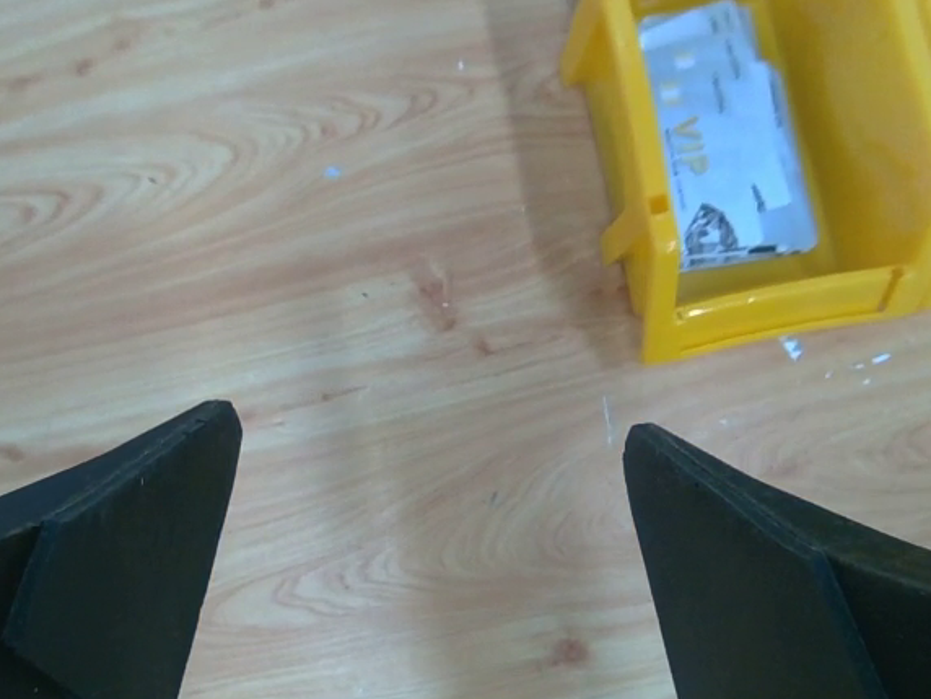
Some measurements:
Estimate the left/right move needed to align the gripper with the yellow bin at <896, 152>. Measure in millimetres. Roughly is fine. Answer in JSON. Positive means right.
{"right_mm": 185}

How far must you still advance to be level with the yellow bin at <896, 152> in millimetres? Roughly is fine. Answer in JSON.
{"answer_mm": 157}

